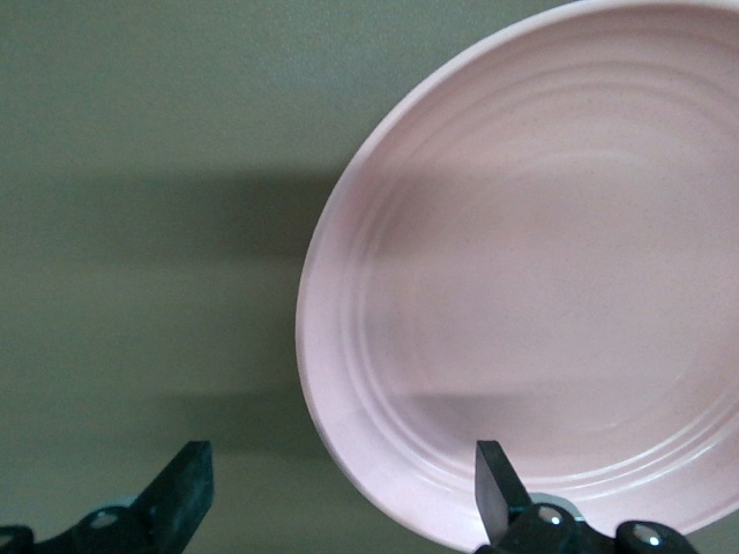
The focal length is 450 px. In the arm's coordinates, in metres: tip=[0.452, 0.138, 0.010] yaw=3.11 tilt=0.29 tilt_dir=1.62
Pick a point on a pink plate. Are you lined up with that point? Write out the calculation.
Pink plate: pixel (520, 282)
Where the gripper would land: (345, 451)
Error right in the image ≈ 0.064 m
Error up in the image ≈ 0.058 m
Image right, in the arm's axes = (cos(yaw), sin(yaw)) = (cos(3.11), sin(3.11)) = (-1.000, 0.032)
Image up, in the arm's axes = (-sin(yaw), cos(yaw)) = (-0.032, -1.000)
Move = error right × image right + error up × image up = 0.064 × (-1.000, 0.032) + 0.058 × (-0.032, -1.000) = (-0.066, -0.056) m
New position = tip + move = (0.452, 0.138) + (-0.066, -0.056) = (0.386, 0.082) m
Length of the move = √((-0.066)² + (-0.056)²) = 0.087 m
Lined up (within 0.02 m)? 0.087 ≥ 0.02, so no
